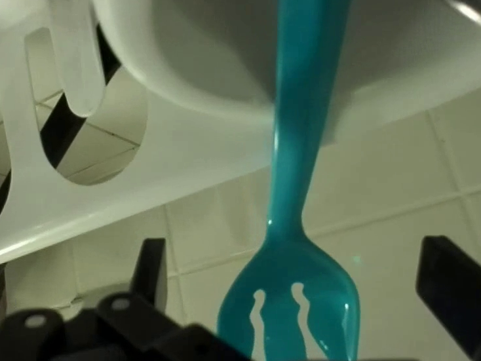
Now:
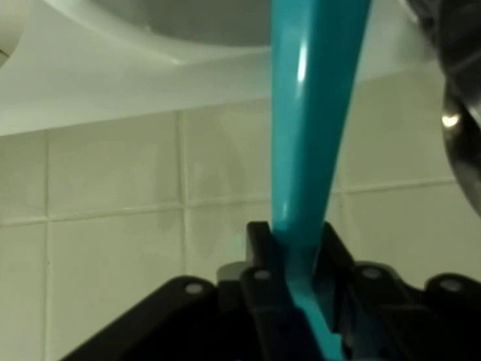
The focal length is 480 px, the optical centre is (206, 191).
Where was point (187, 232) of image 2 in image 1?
hidden
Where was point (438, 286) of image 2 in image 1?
on the gripper
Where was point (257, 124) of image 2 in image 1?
[356, 148]
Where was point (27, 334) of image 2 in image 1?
out of view
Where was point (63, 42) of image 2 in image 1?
[180, 124]
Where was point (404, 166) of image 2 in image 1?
out of view
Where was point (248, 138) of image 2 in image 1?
[350, 163]
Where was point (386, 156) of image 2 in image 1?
out of view
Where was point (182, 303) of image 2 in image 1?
on the gripper
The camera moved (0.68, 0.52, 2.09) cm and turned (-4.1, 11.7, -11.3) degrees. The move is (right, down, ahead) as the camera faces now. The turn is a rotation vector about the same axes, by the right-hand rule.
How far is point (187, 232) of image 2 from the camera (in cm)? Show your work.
In image 1: hidden, so can't triangulate
Depth by eye ≈ 33.9 cm
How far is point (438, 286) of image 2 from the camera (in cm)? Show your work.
In image 1: it moves with the camera, so can't triangulate
Depth by eye ≈ 11.7 cm
